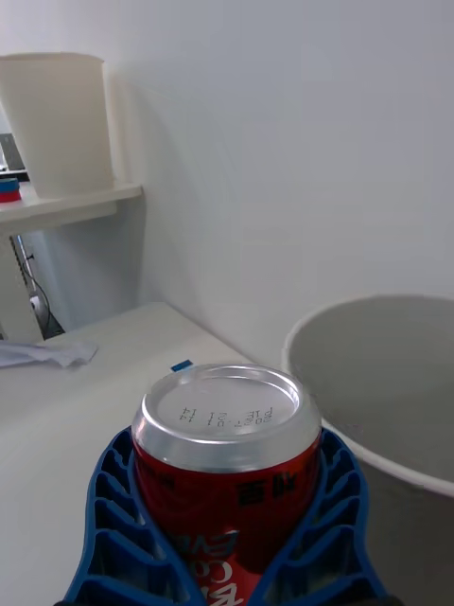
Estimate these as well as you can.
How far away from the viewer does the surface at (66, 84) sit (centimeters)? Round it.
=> It's roughly 63 centimeters from the lens.
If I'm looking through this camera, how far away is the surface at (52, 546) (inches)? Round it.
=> Estimated at 15 inches.
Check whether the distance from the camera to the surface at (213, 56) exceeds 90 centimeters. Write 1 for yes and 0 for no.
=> 0
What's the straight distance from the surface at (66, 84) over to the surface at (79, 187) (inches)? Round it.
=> Close to 7 inches.
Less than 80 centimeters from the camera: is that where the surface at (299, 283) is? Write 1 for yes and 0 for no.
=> 1
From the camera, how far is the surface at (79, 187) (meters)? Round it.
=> 0.74 meters, roughly.
